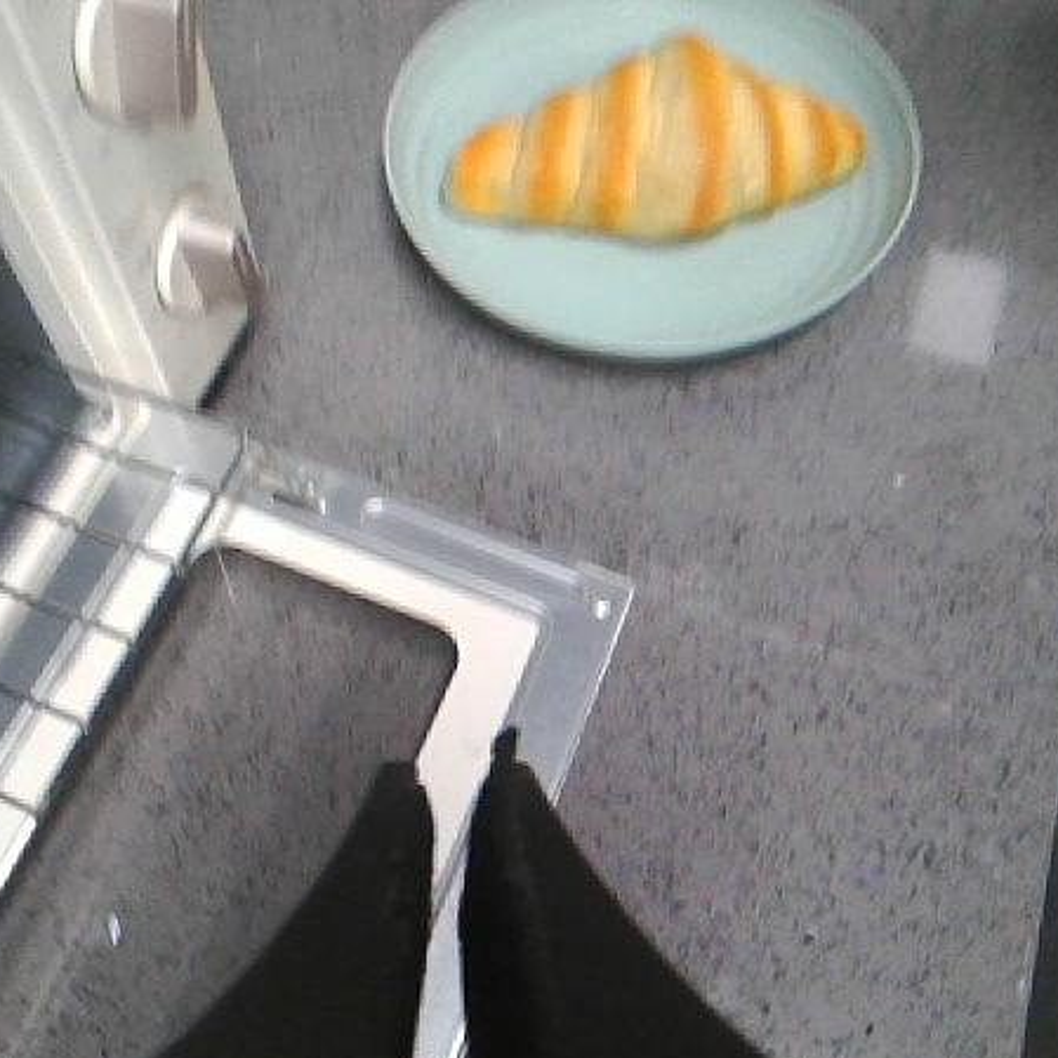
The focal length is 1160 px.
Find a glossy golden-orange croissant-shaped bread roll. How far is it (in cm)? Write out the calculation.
Location: (679, 142)
Opposite edges: (490, 217), (802, 90)
Span in pixels = sqrt((802 - 490)^2 + (217 - 90)^2) = 337 px
Actual span ≈ 12.5 cm
Distance from the camera = focal length * actual span / span in pixels = 1160 * 12.5 / 337 = 43.0 cm
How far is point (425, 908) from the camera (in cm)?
8.4
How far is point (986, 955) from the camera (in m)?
0.32
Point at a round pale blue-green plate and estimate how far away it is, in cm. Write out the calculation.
Location: (585, 293)
Opposite edges: (389, 180), (917, 180)
Span in pixels = 917 - 389 = 528 px
Actual span ≈ 19.5 cm
Distance from the camera = focal length * actual span / span in pixels = 1160 * 19.5 / 528 = 42.8 cm
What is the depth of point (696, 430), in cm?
41.0
